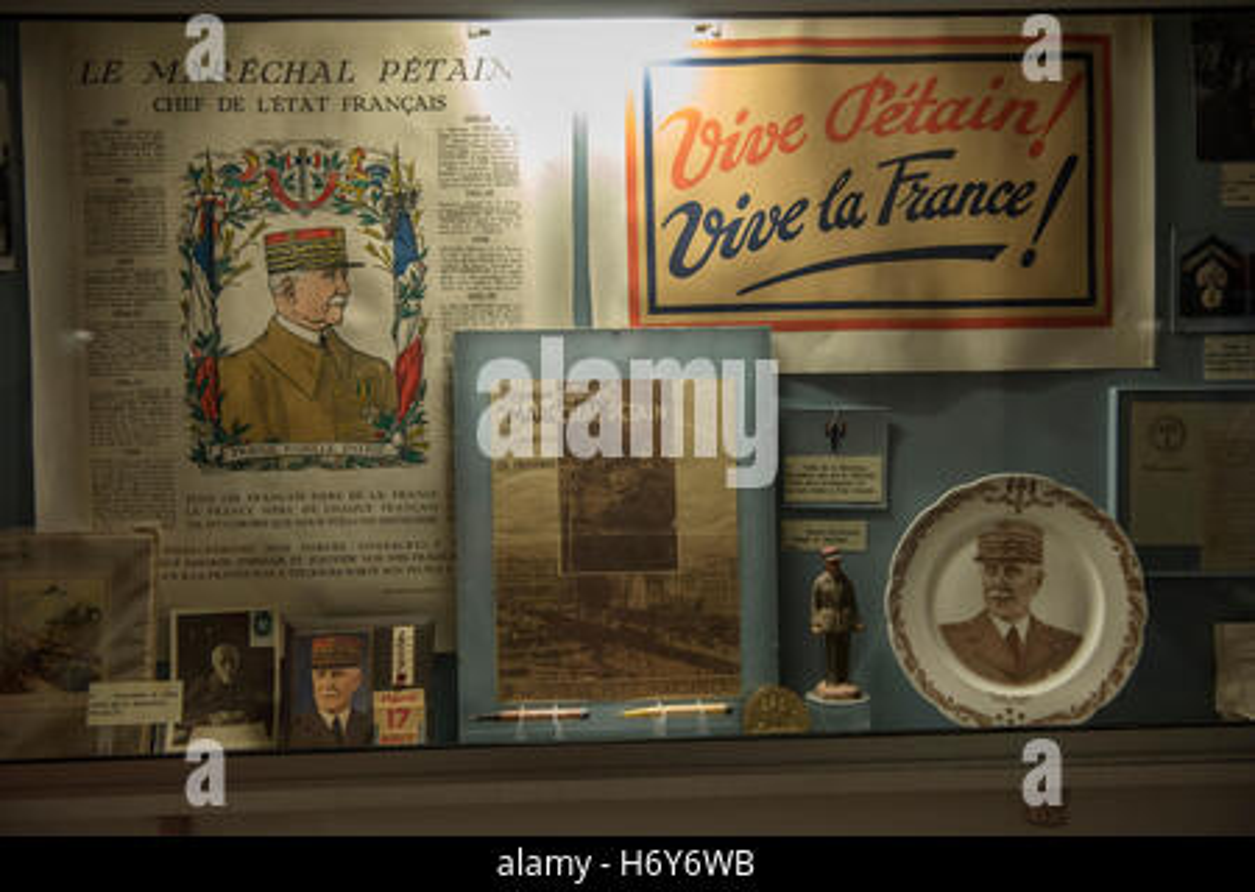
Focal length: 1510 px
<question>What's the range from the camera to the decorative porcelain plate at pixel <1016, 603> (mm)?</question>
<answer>About 1435 mm from the camera.</answer>
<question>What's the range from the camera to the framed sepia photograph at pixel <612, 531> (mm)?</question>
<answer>About 1412 mm from the camera.</answer>
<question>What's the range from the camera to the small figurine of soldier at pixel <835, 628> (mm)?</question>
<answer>About 1426 mm from the camera.</answer>
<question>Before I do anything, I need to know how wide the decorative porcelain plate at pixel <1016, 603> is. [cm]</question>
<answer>It's about 24.4 cm across.</answer>
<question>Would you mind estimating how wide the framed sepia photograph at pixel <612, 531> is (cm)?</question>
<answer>My estimate is 29.3 cm.</answer>
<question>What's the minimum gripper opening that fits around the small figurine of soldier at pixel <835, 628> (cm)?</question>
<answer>4.5 cm or so.</answer>
